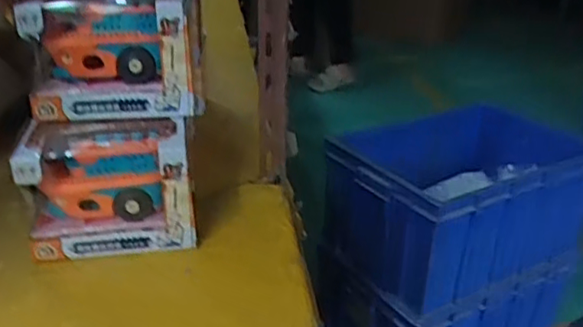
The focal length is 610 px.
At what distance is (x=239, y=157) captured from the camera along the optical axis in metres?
0.863

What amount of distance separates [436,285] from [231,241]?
2.212 ft

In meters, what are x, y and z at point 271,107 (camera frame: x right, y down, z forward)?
(-0.025, -0.072, 0.780)

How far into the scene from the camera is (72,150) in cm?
61.1

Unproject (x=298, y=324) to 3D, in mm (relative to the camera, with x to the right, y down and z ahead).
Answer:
(6, 144, 543)

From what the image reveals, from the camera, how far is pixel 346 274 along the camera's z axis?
1373 millimetres

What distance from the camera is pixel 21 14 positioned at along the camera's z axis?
0.592 metres

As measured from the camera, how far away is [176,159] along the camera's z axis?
0.590 m

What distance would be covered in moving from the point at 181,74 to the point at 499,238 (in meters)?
0.828

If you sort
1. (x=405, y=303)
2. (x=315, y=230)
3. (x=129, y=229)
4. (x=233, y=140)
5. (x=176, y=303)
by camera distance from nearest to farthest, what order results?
(x=176, y=303) → (x=129, y=229) → (x=233, y=140) → (x=405, y=303) → (x=315, y=230)

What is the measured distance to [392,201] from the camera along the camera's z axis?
119.1cm

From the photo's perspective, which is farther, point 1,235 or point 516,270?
point 516,270

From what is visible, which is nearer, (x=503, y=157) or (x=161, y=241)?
(x=161, y=241)

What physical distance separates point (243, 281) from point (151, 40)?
10.40 inches

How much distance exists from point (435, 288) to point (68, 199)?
0.821 m

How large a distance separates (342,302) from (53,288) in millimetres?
869

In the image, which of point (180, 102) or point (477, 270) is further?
point (477, 270)

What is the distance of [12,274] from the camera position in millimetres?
591

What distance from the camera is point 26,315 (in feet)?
1.792

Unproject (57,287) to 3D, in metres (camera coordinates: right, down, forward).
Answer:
(-0.226, 0.120, 0.580)

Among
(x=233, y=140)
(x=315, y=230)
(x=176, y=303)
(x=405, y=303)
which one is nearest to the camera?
(x=176, y=303)

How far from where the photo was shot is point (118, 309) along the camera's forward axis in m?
0.561

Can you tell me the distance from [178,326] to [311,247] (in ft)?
3.127
